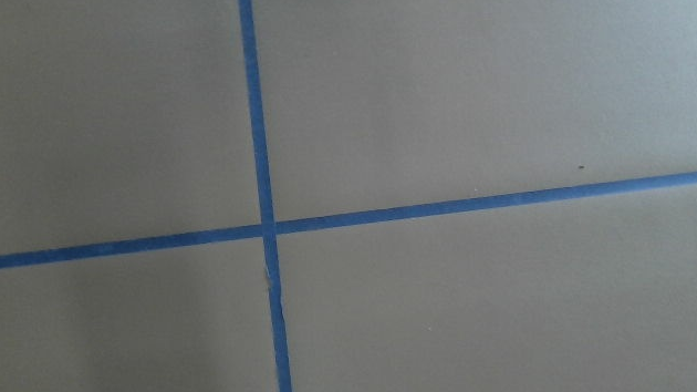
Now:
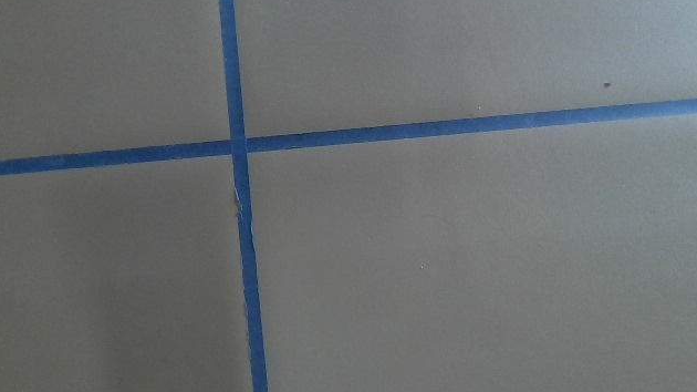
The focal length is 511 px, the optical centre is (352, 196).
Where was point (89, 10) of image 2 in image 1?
[132, 112]
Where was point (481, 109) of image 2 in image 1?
[477, 190]
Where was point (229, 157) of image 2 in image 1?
[260, 239]
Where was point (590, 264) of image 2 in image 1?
[571, 320]
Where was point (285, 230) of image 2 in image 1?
[311, 302]
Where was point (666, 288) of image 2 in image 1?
[634, 338]
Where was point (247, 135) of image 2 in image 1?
[276, 219]
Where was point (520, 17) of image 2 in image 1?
[508, 111]
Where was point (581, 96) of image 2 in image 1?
[560, 178]
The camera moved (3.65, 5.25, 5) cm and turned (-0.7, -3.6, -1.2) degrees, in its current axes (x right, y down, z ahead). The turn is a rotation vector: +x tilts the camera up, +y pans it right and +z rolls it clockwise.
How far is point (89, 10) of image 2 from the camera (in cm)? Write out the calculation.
In image 1: (132, 112)
Lens distortion: small
Without the rotation = (132, 112) rotated by (0.7, 3.6, 1.2) degrees = (170, 104)
Disparity in y = 104 − 10 = 94 px
Pixels from centre = 104 − 196 = -92 px
Depth = (focal length × move down − pixels from centre × move ahead) / disparity = (511 × 5.25 − (-92) × 5) / 94 = (2682.75 − (-460)) / 94 = 3142.75 / 94 = 33.4 cm
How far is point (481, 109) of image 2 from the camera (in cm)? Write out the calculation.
In image 1: (477, 190)
Lens distortion: small
Without the rotation = (477, 190) rotated by (0.7, 3.6, 1.2) degrees = (512, 187)
Disparity in y = 187 − 109 = 78 px
Pixels from centre = 187 − 196 = -9 px
Depth = (focal length × move down − pixels from centre × move ahead) / disparity = (511 × 5.25 − (-9) × 5) / 78 = (2682.75 − (-45)) / 78 = 2727.75 / 78 = 35.0 cm
